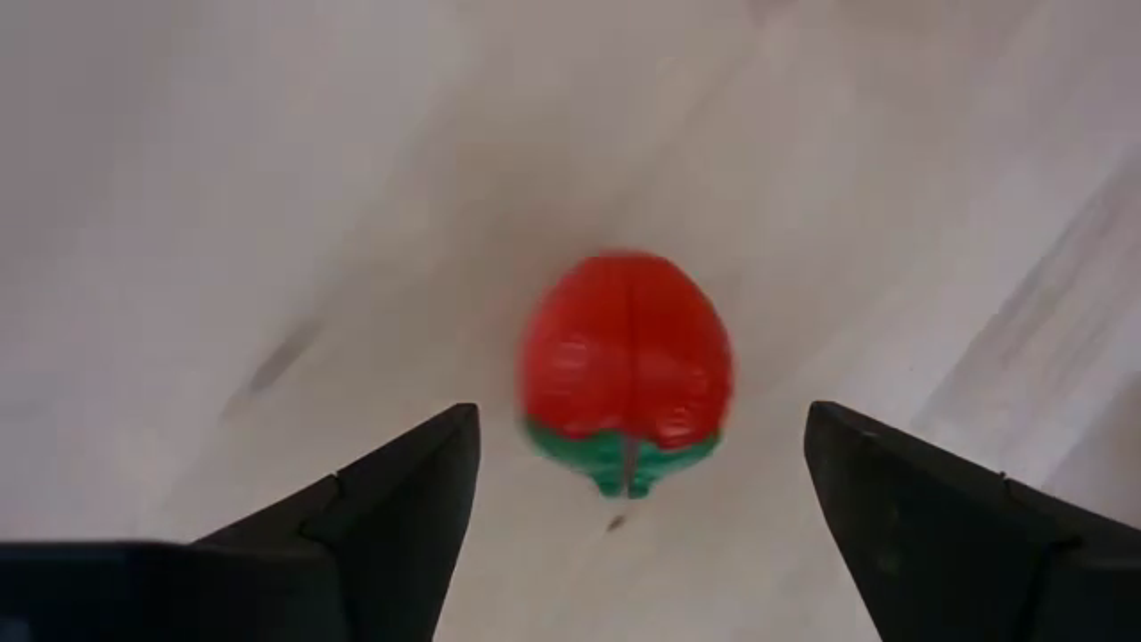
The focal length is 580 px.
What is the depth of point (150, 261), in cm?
11.8
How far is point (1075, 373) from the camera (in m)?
0.157
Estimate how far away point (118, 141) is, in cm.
11.3
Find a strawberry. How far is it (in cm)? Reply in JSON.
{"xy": [626, 371], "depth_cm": 9.8}
